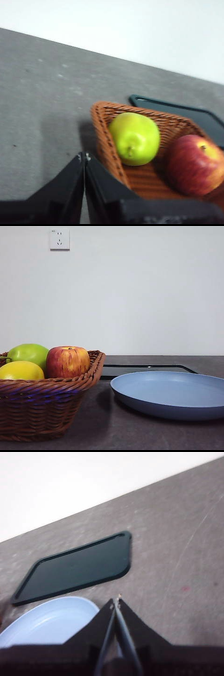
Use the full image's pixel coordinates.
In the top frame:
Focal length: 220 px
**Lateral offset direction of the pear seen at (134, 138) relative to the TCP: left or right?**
Right!

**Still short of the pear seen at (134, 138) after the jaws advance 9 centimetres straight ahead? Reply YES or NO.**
YES

